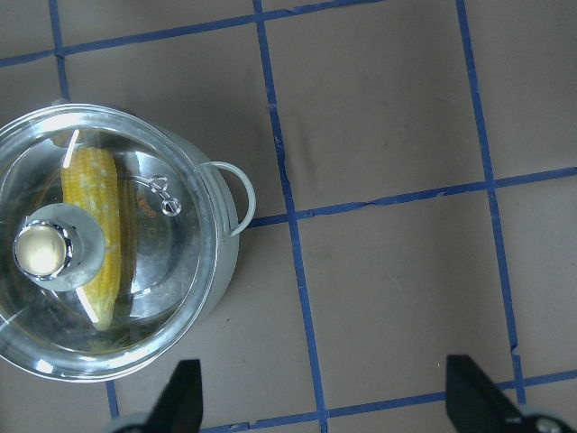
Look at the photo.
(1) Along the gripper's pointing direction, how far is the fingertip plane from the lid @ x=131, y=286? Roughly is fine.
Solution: 27 centimeters
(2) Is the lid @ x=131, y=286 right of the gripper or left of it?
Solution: left
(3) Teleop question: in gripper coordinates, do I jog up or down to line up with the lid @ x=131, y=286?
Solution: down
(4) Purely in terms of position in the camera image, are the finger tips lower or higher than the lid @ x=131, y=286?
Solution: lower
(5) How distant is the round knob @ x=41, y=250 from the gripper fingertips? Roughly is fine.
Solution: 24 centimeters
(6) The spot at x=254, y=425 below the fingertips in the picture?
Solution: yes
